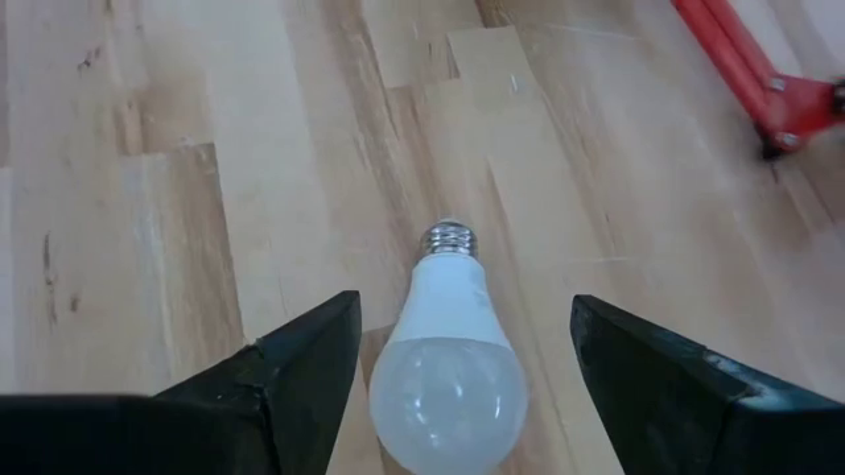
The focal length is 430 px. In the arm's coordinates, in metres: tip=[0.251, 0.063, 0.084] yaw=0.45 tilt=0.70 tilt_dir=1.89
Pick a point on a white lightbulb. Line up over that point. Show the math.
White lightbulb: at (449, 356)
Going straight down, the gripper lands at: (448, 336)
Error right in the image ≈ 0.000 m
Error up in the image ≈ -0.008 m
Image right, in the arm's axes = (cos(yaw), sin(yaw)) = (cos(0.45), sin(0.45)) = (0.900, 0.435)
Image up, in the arm's axes = (-sin(yaw), cos(yaw)) = (-0.435, 0.900)
Move = error right × image right + error up × image up = 0.000 × (0.900, 0.435) + (-0.008) × (-0.435, 0.900) = (0.003, -0.007) m
Goal = tip + move = (0.251, 0.063) + (0.003, -0.007) = (0.254, 0.056) m
Distance to move = √(0.003² + (-0.007)²) = 0.008 m
Lined up before the move (within 0.02 m)? 0.008 < 0.02, so yes
